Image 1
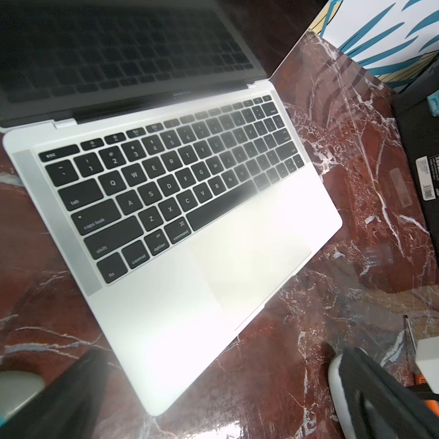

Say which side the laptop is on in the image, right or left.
Left

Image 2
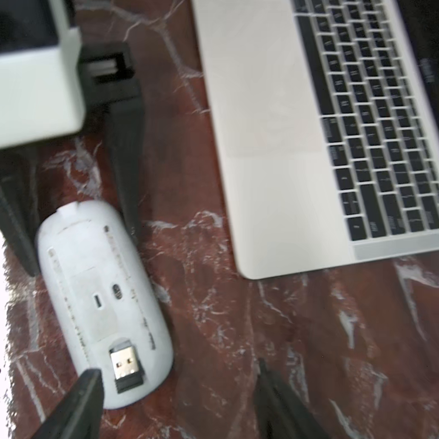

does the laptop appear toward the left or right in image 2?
Right

